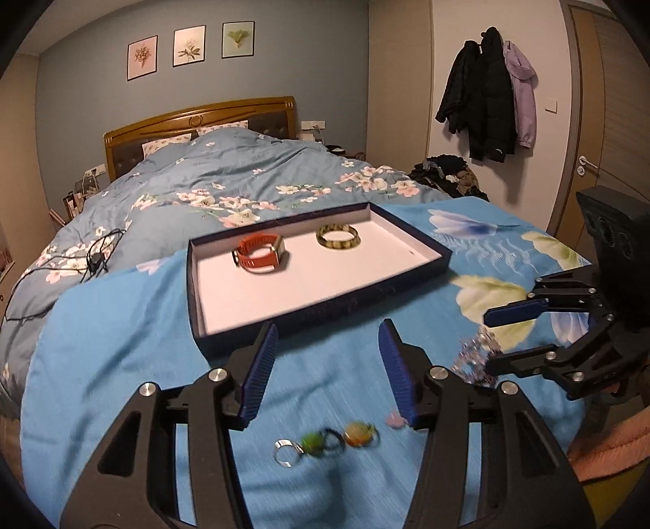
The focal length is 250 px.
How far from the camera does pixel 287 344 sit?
210mm

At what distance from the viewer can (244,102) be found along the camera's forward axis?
1.808 meters

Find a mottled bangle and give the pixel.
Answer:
[338,237]

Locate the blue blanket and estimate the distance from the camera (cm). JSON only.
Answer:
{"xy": [122, 346], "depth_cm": 17.6}

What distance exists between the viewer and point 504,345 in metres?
0.197

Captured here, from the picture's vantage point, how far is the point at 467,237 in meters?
0.387

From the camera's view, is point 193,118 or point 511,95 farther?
point 193,118

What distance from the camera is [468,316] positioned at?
0.236m

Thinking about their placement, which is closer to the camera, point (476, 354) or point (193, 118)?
point (476, 354)

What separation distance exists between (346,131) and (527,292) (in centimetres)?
261.1

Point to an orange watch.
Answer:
(260,254)

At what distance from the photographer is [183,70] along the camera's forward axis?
141.3 centimetres

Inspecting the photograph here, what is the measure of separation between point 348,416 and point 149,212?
0.665 meters

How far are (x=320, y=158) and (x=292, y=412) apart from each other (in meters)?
1.213

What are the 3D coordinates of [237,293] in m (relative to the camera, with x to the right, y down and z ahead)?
(-0.100, 0.035, 0.265)

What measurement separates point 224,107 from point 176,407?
2344 mm

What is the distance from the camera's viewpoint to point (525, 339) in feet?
0.646

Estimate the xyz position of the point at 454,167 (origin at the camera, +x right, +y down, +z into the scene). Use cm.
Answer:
(91.1, -67.6, 153.4)

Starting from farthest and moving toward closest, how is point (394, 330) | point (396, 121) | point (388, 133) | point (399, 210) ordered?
point (388, 133) > point (396, 121) > point (399, 210) > point (394, 330)

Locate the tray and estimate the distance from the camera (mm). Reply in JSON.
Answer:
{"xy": [317, 309], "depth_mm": 217}

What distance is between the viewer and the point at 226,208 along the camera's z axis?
2.293 ft
